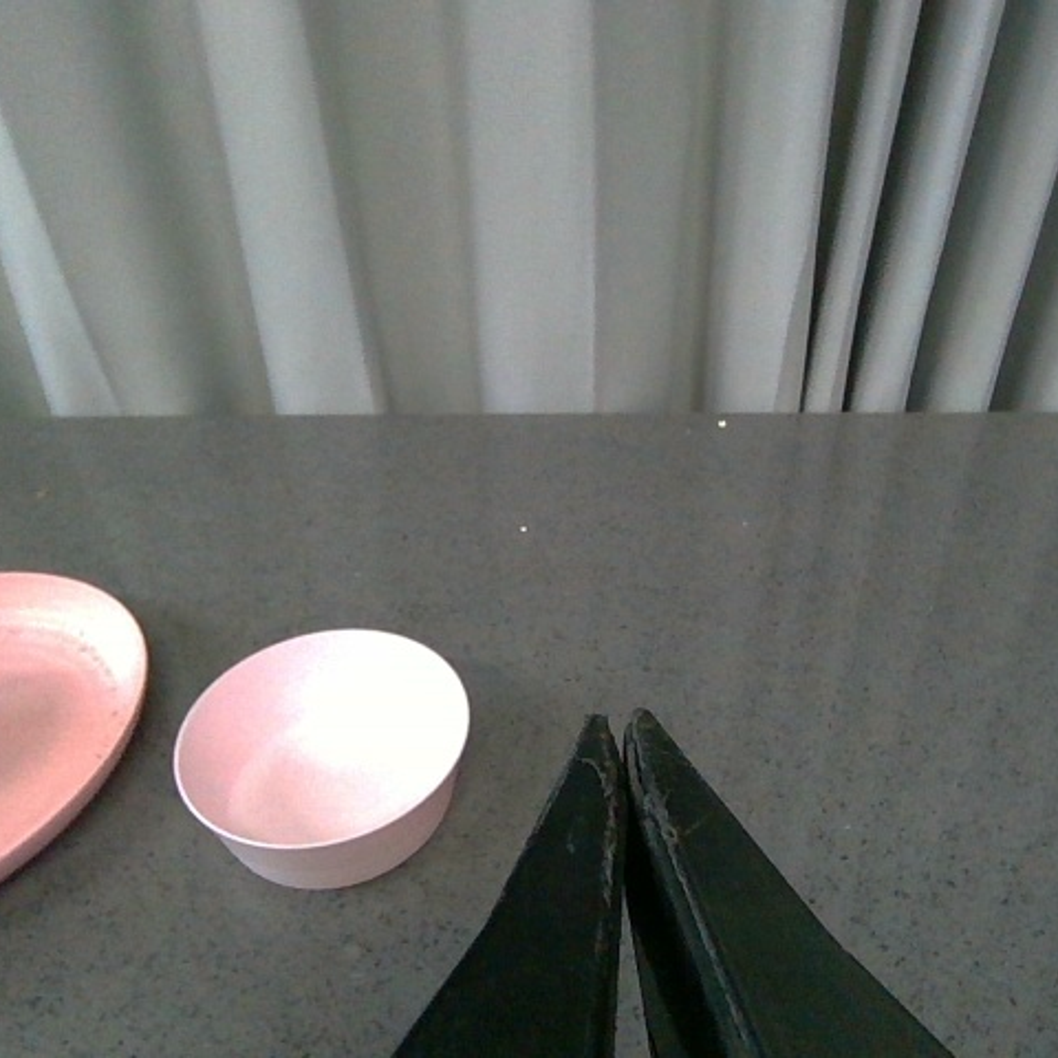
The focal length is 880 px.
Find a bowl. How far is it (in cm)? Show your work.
Position in the image: (316, 759)
Edges: (231, 850), (430, 651)
Size in the image = √((430 − 231)² + (850 − 651)²) = 281 px
True size ≈ 11.8 cm
Depth = focal length × true size ÷ size in the image = 880 × 11.8 ÷ 281 = 37.0 cm
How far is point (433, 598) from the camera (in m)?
0.51
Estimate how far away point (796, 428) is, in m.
0.70
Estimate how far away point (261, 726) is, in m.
0.40
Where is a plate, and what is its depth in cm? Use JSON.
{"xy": [36, 655], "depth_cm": 46.6}
